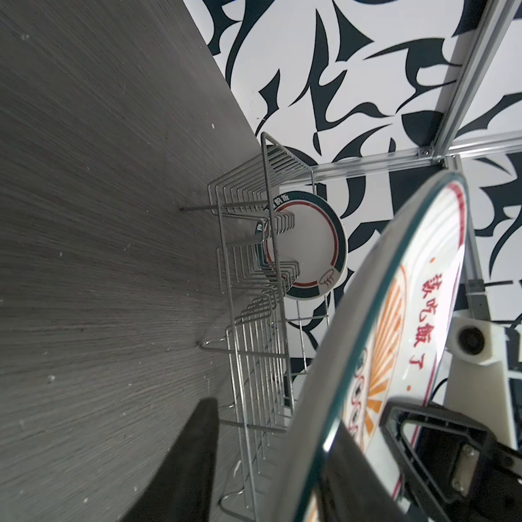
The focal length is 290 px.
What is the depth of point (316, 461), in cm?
6.6
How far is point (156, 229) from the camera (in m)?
0.284
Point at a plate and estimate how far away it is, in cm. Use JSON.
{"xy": [313, 243], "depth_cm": 50.2}
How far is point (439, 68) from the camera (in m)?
0.528
